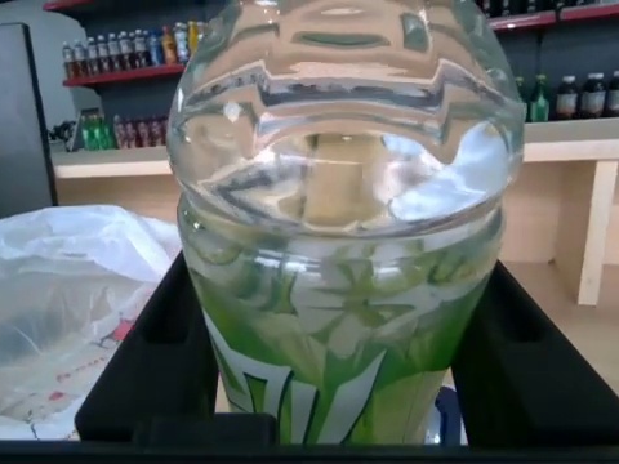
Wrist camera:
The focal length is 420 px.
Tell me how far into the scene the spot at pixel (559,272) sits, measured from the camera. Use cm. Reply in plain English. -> The camera is separated from the spot at pixel (559,272) by 53 cm.
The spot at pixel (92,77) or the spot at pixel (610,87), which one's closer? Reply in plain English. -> Looking at the spot at pixel (610,87) and the spot at pixel (92,77), the camera sits closer to the spot at pixel (610,87).
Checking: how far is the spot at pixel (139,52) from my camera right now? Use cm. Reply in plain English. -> In camera coordinates, the spot at pixel (139,52) has a depth of 200 cm.
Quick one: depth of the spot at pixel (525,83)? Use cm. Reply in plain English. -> The spot at pixel (525,83) sits 177 cm from the camera.
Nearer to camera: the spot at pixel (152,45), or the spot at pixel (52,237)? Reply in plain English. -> Checking the spot at pixel (152,45) against the spot at pixel (52,237), the one with less depth is the spot at pixel (52,237).
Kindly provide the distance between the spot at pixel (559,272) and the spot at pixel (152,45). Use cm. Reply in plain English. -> As the crow flies, the spot at pixel (559,272) to the spot at pixel (152,45) is 203 cm.
